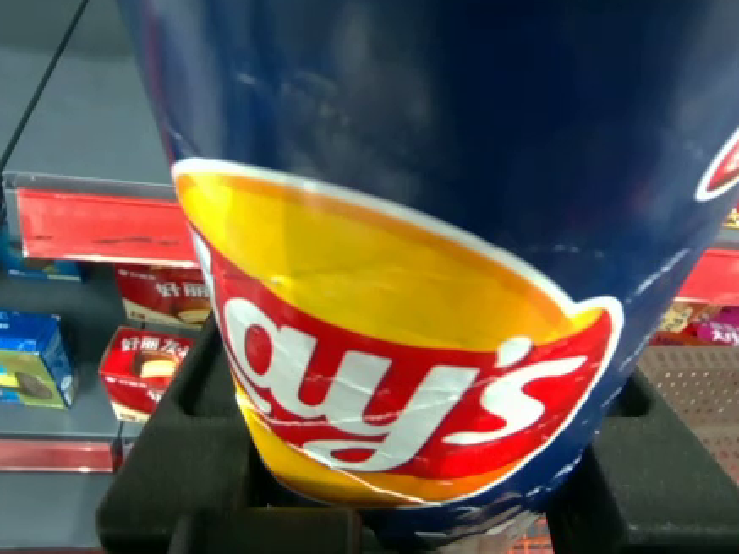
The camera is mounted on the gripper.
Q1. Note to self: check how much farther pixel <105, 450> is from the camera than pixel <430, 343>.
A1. 53.0 cm.

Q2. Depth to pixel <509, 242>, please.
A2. 4.6 cm.

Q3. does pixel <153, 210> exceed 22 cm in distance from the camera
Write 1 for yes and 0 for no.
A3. 1

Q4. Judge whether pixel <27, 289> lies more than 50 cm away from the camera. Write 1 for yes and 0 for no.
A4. 1

